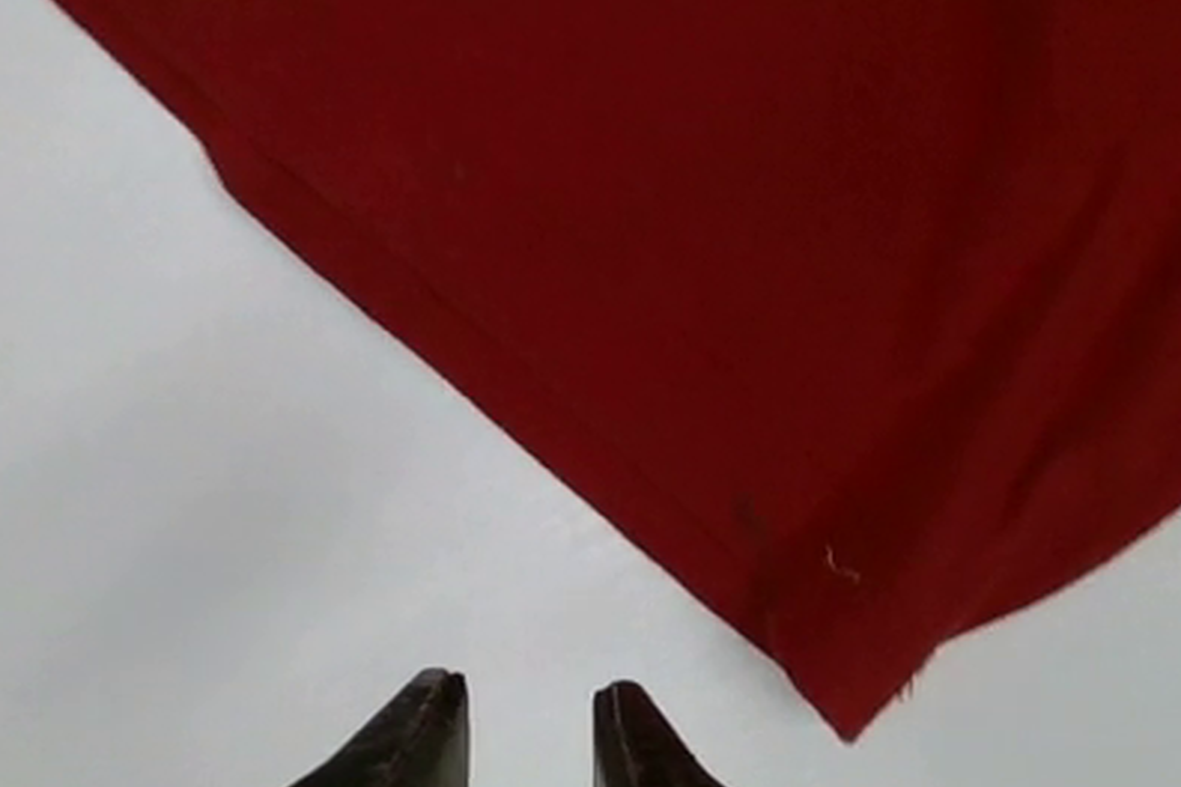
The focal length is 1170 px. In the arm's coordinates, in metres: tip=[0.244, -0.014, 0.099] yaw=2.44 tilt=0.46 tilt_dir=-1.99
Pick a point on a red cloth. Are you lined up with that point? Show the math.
Red cloth: at (884, 198)
Spot straight below the gripper: (603, 447)
Offset right in the picture ≈ 0.048 m
Offset up in the picture ≈ 0.048 m
Picture right, in the arm's axes = (cos(yaw), sin(yaw)) = (cos(2.44), sin(2.44)) = (-0.764, 0.645)
Picture up, in the arm's axes = (-sin(yaw), cos(yaw)) = (-0.645, -0.764)
Move = offset right × picture right + offset up × picture up = 0.048 × (-0.764, 0.645) + 0.048 × (-0.645, -0.764) = (-0.068, -0.006) m
Target = tip + move = (0.244, -0.014) + (-0.068, -0.006) = (0.176, -0.020) m
Distance to move = √((-0.068)² + (-0.006)²) = 0.068 m
Lined up (within 0.02 m)? 0.068 ≥ 0.02, so no
